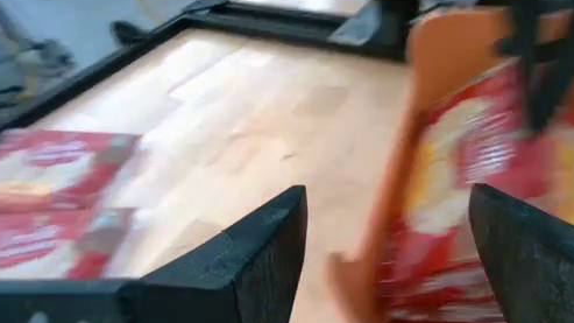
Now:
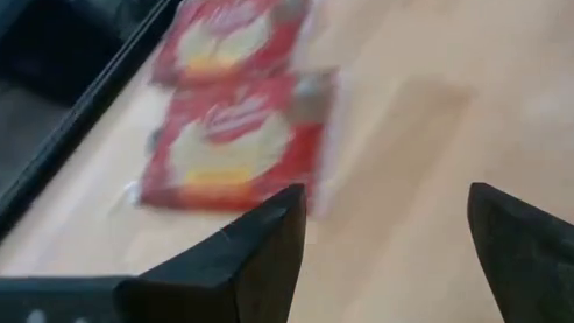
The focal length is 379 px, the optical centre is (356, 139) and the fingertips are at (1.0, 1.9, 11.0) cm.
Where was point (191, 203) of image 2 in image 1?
out of view
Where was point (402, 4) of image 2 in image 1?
[206, 163]
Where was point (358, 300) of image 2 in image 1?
out of view
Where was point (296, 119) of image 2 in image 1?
[86, 249]
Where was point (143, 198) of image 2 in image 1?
out of view
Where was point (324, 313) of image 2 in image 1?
out of view
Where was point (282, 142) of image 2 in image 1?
[65, 269]
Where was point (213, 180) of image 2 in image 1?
out of view
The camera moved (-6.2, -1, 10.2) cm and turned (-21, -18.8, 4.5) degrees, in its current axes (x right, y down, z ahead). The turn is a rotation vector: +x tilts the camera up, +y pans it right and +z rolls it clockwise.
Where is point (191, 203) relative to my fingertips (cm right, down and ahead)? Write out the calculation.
Same point in image 1: out of view, so can't triangulate
Estimated depth ≈ 27.5 cm
Right of the camera = (x − centre x) × depth ÷ focal length = (191 − 356) × 27.5 ÷ 379 = -12.0 cm
Down from the camera = (y − centre y) × depth ÷ focal length = (203 − 139) × 27.5 ÷ 379 = 4.6 cm
From the fingertips = (right, down, depth) − fingertips = (-12.0, 4.6, 27.5) − (1.0, 1.9, 11.0) = (-13.0, 2.7, 16.5) cm
Between the fingers? no
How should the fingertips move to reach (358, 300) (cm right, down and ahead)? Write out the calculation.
Same point in image 1: out of view, so can't triangulate
Estimated depth ≈ 20.6 cm
Right of the camera = (x − centre x) × depth ÷ focal length = (358 − 356) × 20.6 ÷ 379 = 0.1 cm
Down from the camera = (y − centre y) × depth ÷ focal length = (300 − 139) × 20.6 ÷ 379 = 8.8 cm
From the fingertips = (right, down, depth) − fingertips = (0.1, 8.8, 20.6) − (1.0, 1.9, 11.0) = (-0.9, 6.9, 9.6) cm
Between the fingers? no
